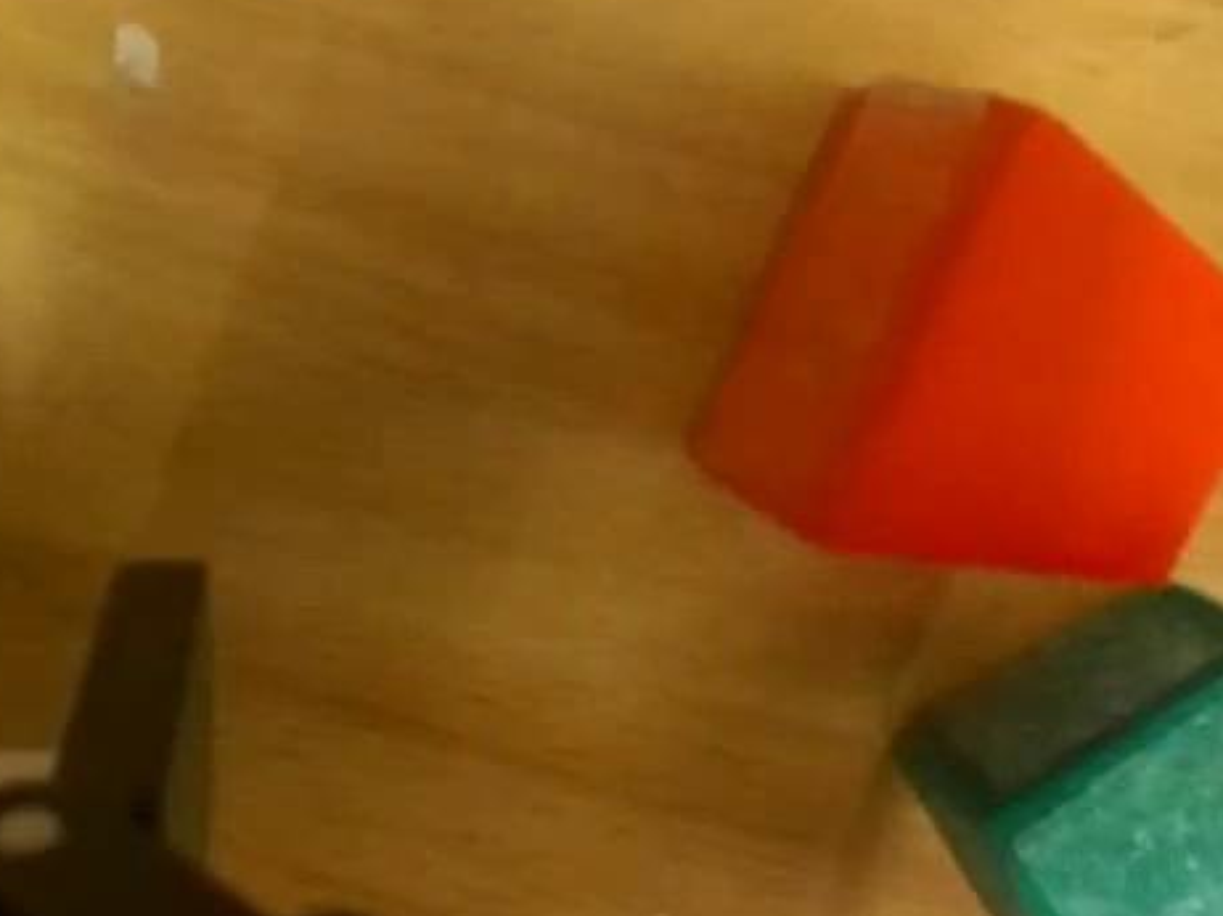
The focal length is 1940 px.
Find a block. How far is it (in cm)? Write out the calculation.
Location: (1001, 366)
Edges: (911, 558), (1094, 155)
Apparent size = √((1094 − 911)² + (558 − 155)²) = 443 px
Physical size ≈ 3.5 cm
Depth = focal length × physical size ÷ apparent size = 1940 × 3.5 ÷ 443 = 15.3 cm
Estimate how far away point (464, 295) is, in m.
0.193
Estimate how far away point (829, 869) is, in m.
0.210
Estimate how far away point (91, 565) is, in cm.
19.5
